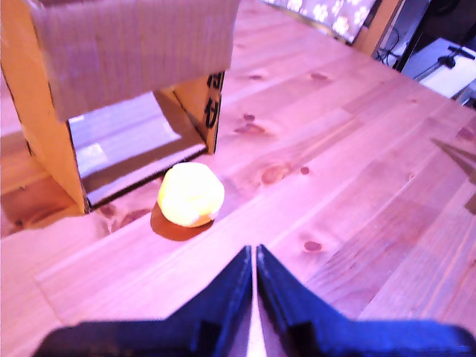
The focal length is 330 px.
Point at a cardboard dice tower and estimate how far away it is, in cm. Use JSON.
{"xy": [114, 81], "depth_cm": 23.7}
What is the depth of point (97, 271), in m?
0.262
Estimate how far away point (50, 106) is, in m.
0.224
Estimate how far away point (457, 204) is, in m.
0.379
